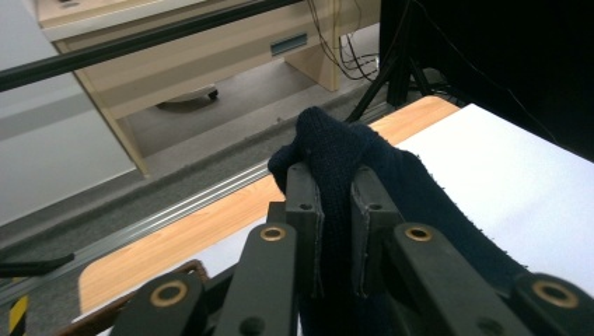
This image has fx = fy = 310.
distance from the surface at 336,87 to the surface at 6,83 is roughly 150.9 cm
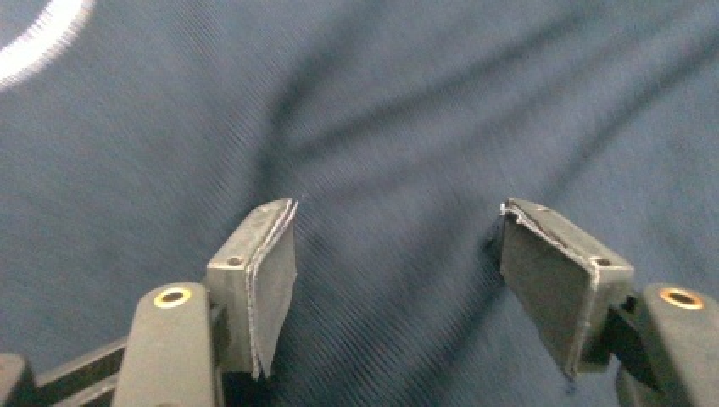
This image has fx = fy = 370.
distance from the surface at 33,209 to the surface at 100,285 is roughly 4.0 cm
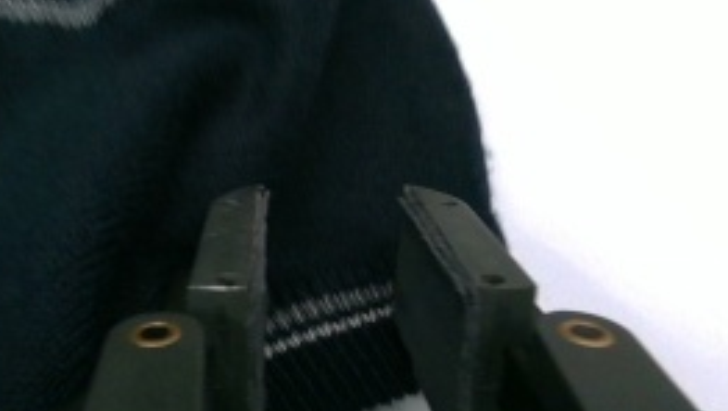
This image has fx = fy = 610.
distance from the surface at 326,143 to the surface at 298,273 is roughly 3.2 cm
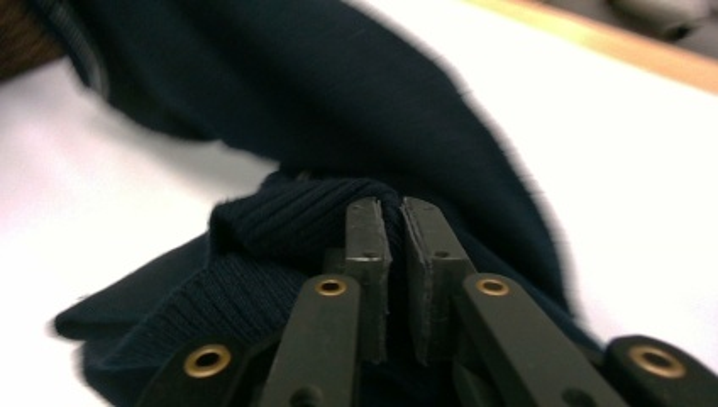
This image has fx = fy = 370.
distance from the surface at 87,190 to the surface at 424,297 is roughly 26.4 cm
